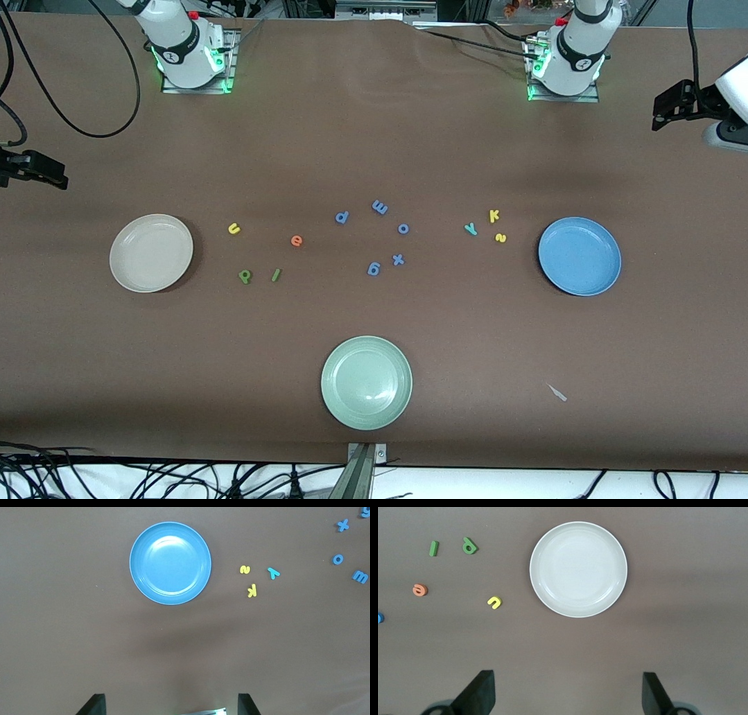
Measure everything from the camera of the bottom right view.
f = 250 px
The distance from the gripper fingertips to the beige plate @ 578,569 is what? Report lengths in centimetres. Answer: 37.8 centimetres.
